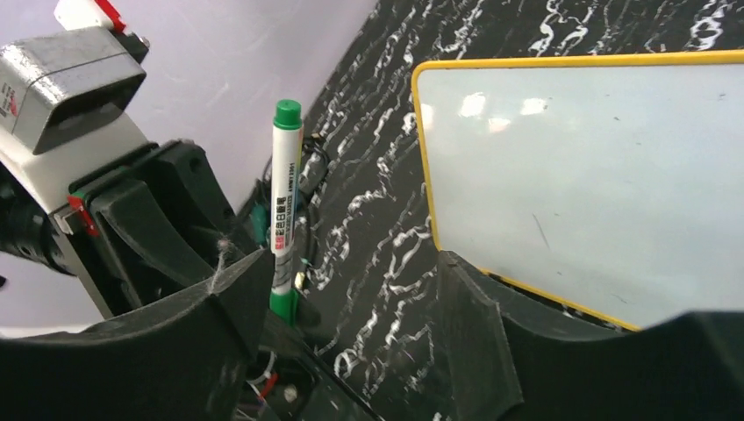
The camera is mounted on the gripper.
Q1. Give me the side offset to the marker at pixel (282,219), measured from the fingertips. (in centimetres) Number only. Use signs: + is right.
A1. -3.0

Q2. The marker at pixel (282,219) is how far from the camera in centimetres? Number only.
A2. 16.3

